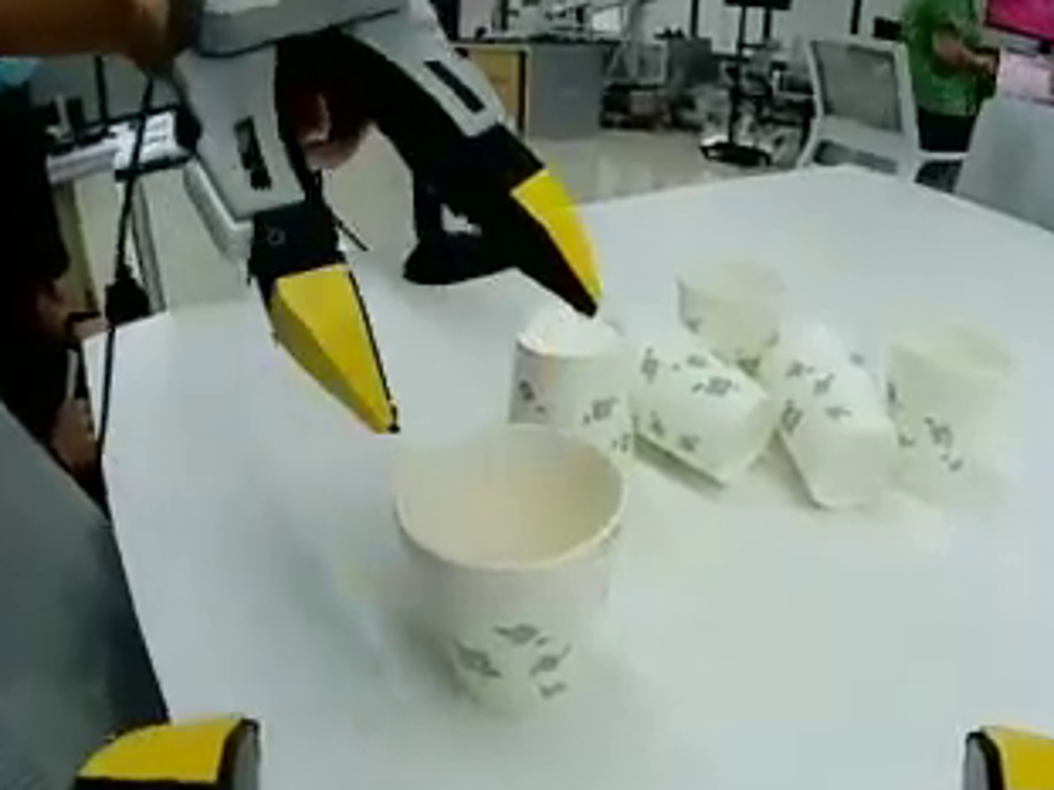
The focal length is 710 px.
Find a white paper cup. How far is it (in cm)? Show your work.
Position in the image: (510, 510)
Edges: (493, 427), (558, 698)
Span in the image = √((558 − 493)² + (698 − 427)²) = 279 px
Physical span ≈ 10.2 cm
Distance from the camera = focal length × physical span / span in the image = 710 × 10.2 / 279 = 26.0 cm
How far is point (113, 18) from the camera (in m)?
0.209
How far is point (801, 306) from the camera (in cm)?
61.2
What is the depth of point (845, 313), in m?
0.606
